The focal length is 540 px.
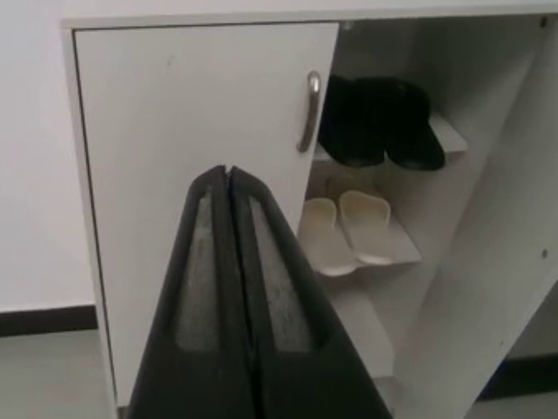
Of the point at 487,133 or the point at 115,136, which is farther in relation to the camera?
the point at 487,133

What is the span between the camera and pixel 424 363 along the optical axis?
0.957m

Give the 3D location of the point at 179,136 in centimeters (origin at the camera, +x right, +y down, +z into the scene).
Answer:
(-11.2, -8.2, 59.8)

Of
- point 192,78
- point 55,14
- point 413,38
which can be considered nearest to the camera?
point 192,78

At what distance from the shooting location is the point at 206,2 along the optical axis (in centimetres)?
54.3

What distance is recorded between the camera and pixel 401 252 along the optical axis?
36.59 inches

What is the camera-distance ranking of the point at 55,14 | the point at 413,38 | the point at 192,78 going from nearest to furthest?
the point at 192,78, the point at 55,14, the point at 413,38

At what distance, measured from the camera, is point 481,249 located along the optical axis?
0.804 m

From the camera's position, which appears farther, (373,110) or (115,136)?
(373,110)

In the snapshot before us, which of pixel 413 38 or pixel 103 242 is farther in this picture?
pixel 413 38

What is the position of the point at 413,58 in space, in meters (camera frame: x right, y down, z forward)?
(0.213, -0.247, 0.928)

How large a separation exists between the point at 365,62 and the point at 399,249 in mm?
314

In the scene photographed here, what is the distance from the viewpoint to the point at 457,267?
2.802ft

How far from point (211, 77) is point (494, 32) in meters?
0.406

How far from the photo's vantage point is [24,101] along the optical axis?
0.795m

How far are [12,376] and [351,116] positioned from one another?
81.9 centimetres

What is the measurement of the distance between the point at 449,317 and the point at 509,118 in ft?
1.029

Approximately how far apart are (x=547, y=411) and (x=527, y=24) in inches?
38.34

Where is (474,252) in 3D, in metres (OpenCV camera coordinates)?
(0.269, 0.060, 0.815)

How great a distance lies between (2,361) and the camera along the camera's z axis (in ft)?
3.379

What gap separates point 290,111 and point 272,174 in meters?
0.084

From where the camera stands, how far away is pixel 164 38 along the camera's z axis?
522 millimetres

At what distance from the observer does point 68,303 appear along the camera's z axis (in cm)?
108.6
